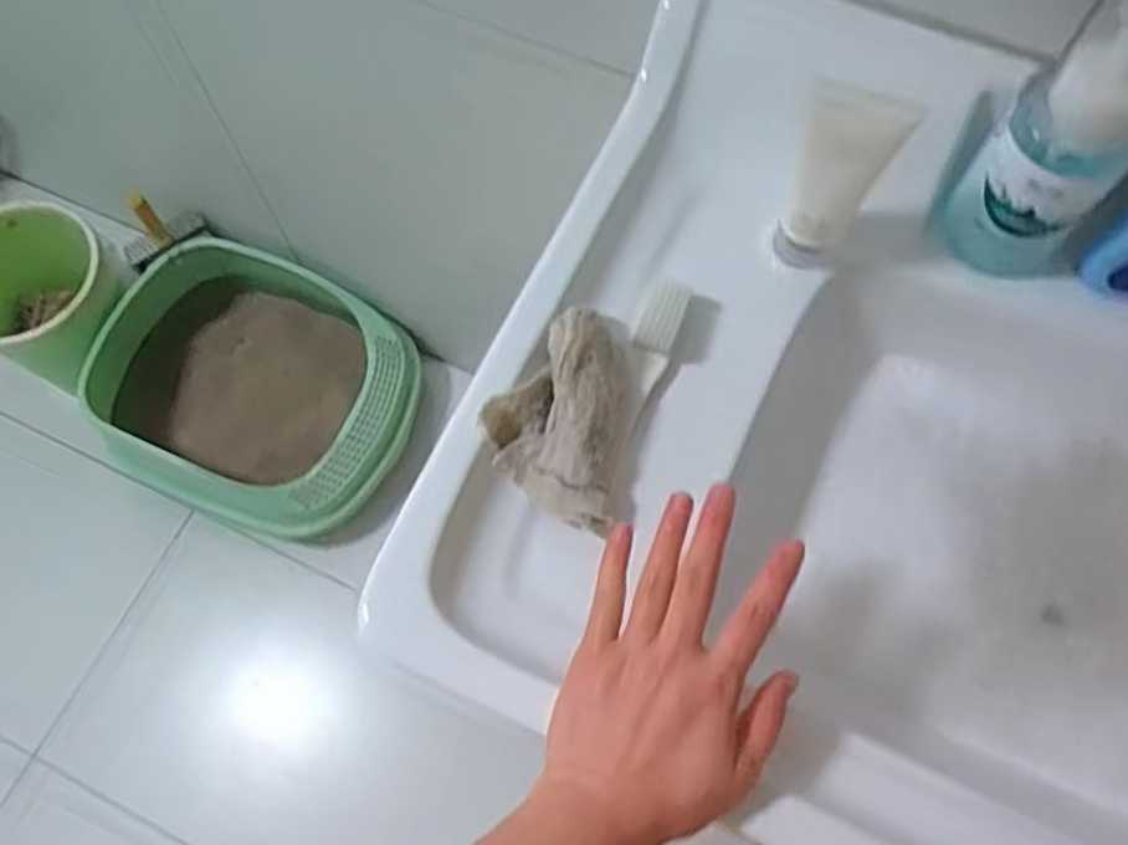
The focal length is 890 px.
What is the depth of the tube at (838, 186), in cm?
50.9
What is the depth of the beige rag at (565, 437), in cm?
50.8
